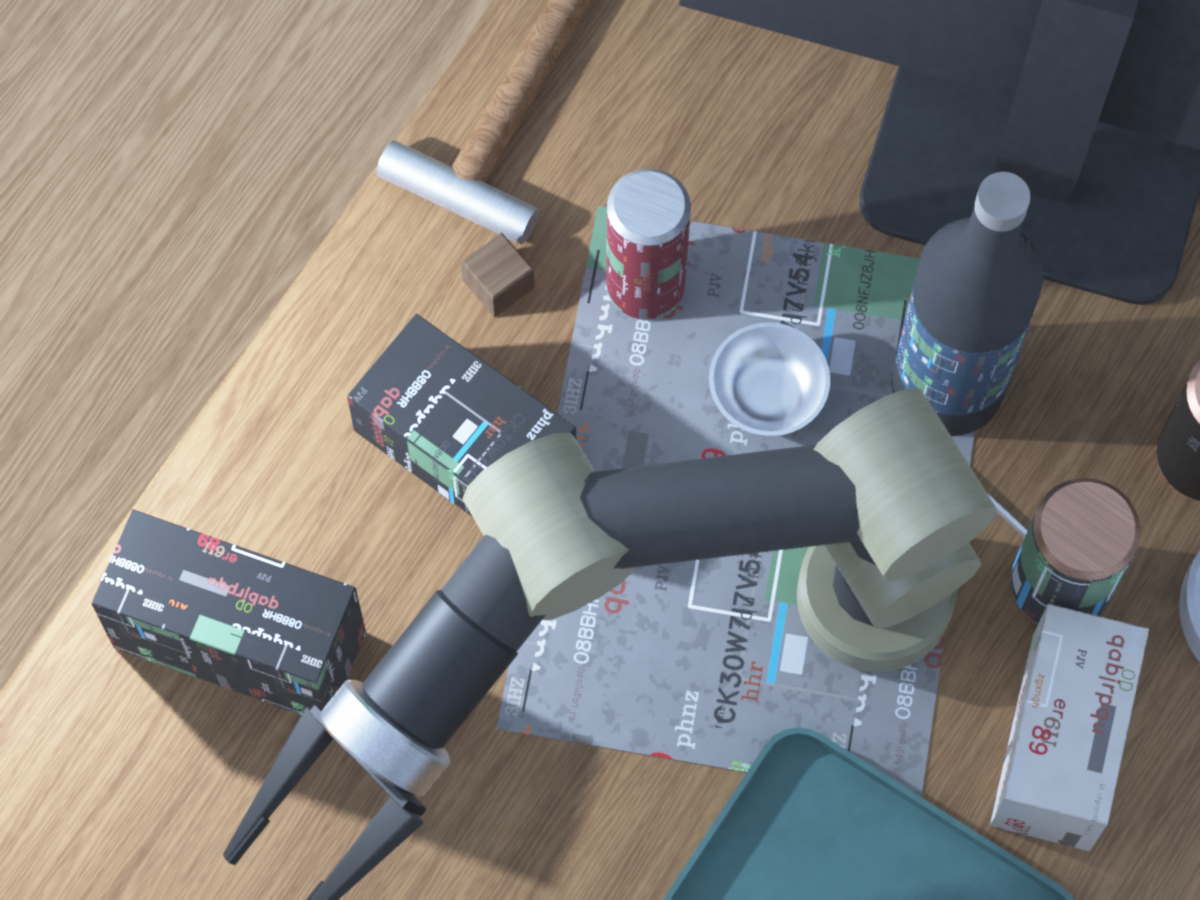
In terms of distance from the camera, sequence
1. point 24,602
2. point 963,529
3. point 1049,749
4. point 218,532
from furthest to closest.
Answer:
1. point 24,602
2. point 218,532
3. point 1049,749
4. point 963,529

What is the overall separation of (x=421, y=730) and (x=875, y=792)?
32.1 centimetres

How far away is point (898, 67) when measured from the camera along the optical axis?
2175mm

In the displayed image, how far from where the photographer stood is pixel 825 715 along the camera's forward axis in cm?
202.7

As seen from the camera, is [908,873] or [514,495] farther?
[908,873]

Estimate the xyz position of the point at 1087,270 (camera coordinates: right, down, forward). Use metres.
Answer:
(0.327, -0.120, 2.122)

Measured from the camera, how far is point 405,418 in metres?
2.02

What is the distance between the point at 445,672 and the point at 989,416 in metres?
0.44

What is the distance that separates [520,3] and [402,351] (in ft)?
1.00

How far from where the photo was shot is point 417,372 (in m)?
2.03

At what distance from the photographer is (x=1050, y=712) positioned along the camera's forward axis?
76.83 inches

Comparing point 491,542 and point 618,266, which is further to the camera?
point 618,266

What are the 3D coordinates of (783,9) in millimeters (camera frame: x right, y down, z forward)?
(120, -287, 2063)

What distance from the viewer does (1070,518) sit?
76.57 inches

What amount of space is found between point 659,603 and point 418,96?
94.1 centimetres

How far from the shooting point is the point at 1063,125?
2.04 m

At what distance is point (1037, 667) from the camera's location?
1.96 meters
